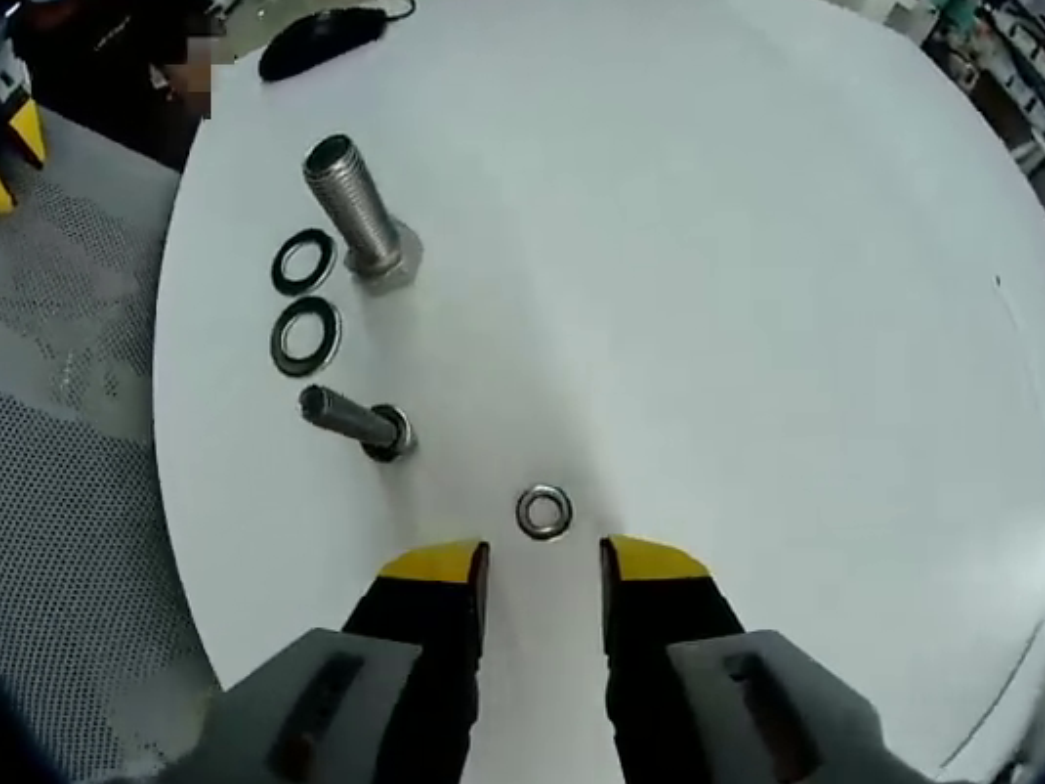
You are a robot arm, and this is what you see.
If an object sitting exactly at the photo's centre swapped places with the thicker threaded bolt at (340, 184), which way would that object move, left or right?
Left.
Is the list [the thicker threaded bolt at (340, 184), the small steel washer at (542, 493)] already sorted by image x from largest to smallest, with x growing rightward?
No.
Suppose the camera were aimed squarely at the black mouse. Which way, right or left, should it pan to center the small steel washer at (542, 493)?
Right.
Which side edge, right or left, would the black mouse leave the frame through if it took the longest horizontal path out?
Right.
